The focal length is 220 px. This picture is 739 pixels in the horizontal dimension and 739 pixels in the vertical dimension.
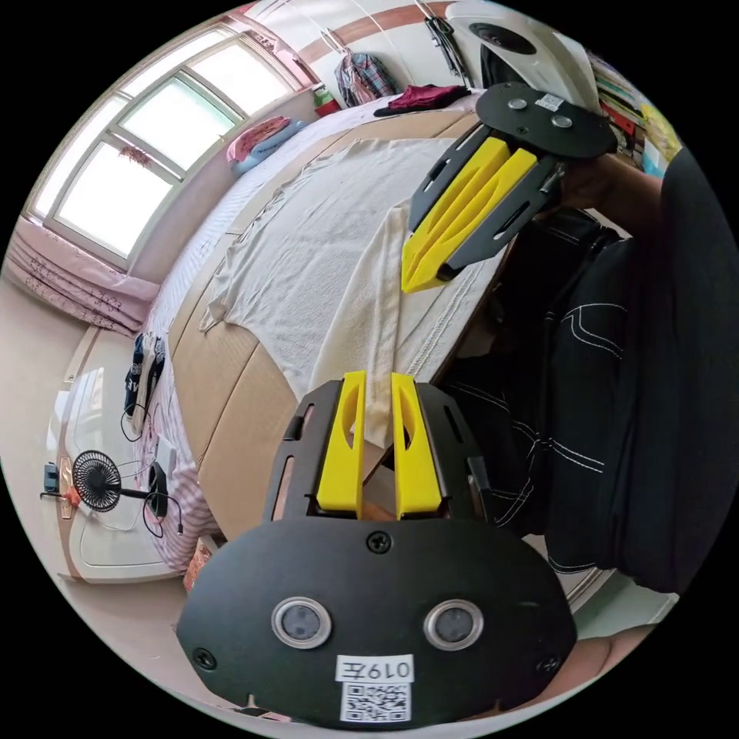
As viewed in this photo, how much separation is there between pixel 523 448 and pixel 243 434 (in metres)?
0.429

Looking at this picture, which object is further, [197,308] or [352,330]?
[197,308]

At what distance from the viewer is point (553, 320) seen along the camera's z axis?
0.802 feet

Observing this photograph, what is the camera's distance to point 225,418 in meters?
0.366

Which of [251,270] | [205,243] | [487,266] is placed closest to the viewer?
[487,266]

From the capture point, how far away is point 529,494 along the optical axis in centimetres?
20.6

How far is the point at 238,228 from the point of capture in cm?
69.5

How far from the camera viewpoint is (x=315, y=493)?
0.064m

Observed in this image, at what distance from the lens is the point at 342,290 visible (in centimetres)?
30.9

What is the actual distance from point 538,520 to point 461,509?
28.2 cm

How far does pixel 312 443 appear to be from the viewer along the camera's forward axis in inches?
3.13

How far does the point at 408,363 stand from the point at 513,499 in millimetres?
220

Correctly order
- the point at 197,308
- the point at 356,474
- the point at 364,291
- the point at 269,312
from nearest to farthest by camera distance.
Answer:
the point at 356,474
the point at 364,291
the point at 269,312
the point at 197,308

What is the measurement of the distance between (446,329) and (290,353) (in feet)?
0.741

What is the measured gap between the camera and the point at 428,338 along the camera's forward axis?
23.7 cm

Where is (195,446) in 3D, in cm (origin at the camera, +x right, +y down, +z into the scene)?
(-45.0, 17.8, 41.8)

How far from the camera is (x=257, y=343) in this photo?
370mm

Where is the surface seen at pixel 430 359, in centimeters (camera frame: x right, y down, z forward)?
(6.2, -1.7, 23.0)

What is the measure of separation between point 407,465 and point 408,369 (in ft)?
0.557

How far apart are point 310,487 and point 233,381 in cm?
40.7

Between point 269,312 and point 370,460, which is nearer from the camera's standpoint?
point 370,460

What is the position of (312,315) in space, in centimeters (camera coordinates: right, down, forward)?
(-9.3, -9.0, 31.8)

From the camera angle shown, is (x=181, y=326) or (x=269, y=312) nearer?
(x=269, y=312)
